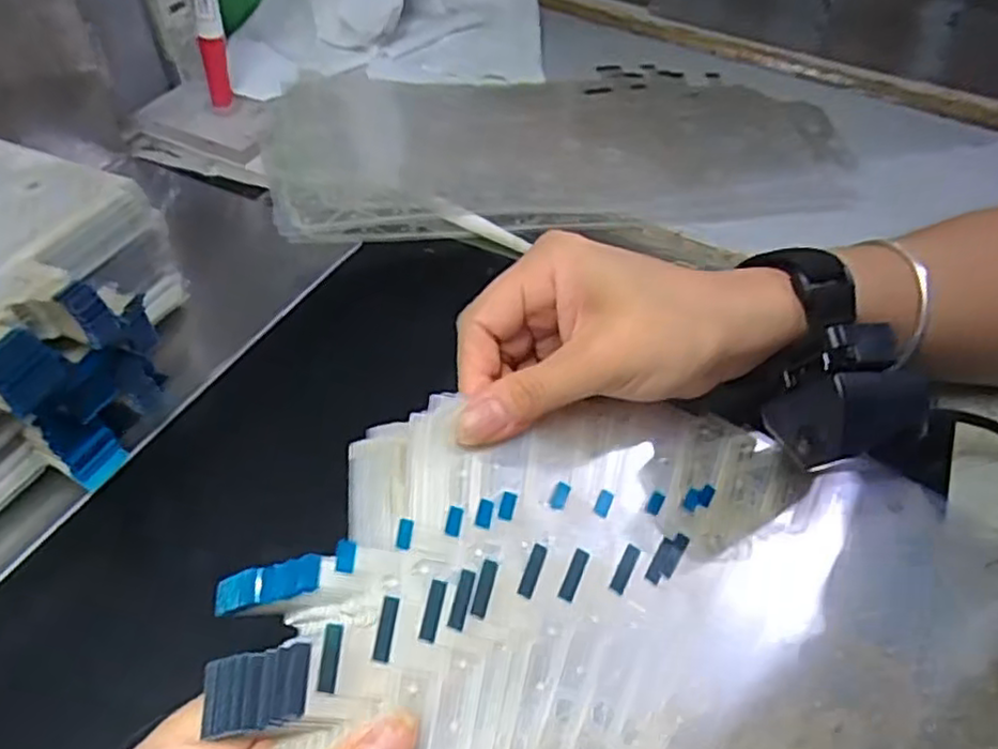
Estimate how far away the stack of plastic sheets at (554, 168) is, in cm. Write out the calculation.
Edges: (262, 146), (849, 183)
Physical span: about 39.3 cm
Span in the image = sqrt((849 - 262)^2 + (183 - 146)^2) = 588 px
Focal length: about 710 px
Depth = focal length * physical span / span in the image = 710 * 39.3 / 588 = 47.5 cm
